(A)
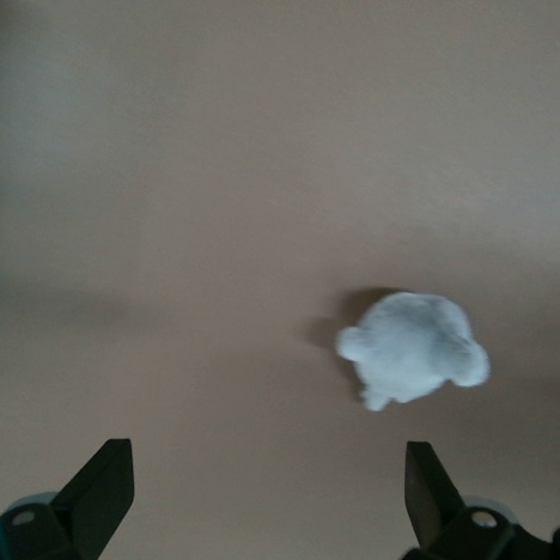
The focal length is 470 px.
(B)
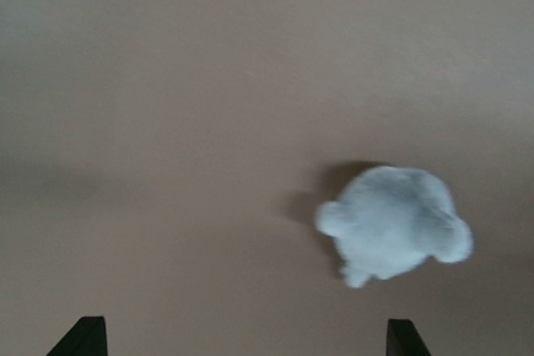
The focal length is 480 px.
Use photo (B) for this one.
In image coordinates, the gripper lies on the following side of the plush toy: left.
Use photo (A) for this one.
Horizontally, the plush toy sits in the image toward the right.
